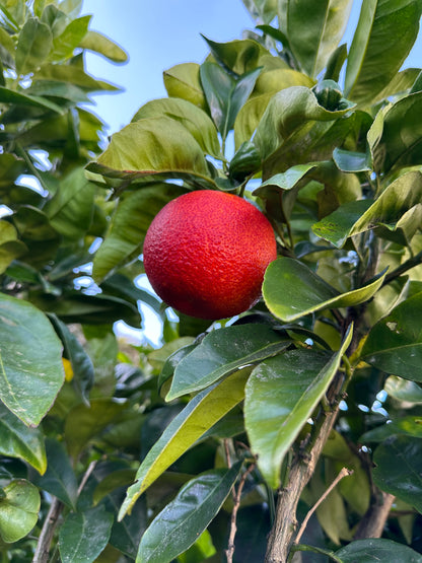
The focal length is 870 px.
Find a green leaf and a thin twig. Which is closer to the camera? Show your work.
Green leaf: pixel (285, 403), depth ≈ 42.5 cm
Thin twig: pixel (321, 500), depth ≈ 49.2 cm
Compare the depths: 42.5 < 49.2
Answer: green leaf
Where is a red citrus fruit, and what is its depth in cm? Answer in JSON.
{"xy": [209, 254], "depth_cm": 49.5}
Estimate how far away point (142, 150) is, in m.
0.517
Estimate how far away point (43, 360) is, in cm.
52.4
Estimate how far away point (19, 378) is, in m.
0.503
